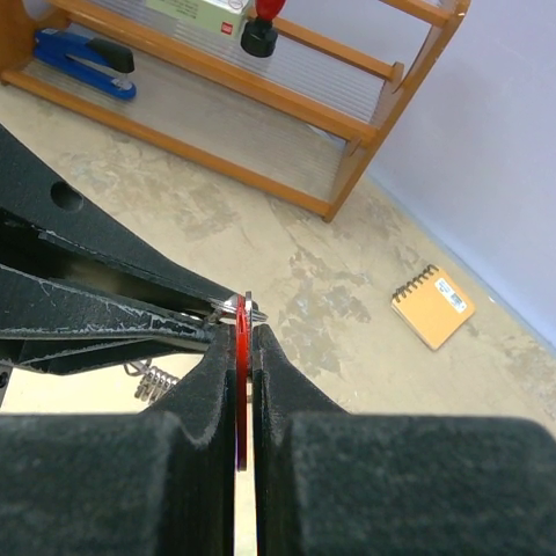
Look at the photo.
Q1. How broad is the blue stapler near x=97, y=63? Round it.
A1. About 6 cm across.

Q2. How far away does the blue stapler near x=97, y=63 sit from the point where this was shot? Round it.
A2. That's 62 cm.

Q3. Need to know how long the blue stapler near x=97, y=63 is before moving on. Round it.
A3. That's around 14 cm.

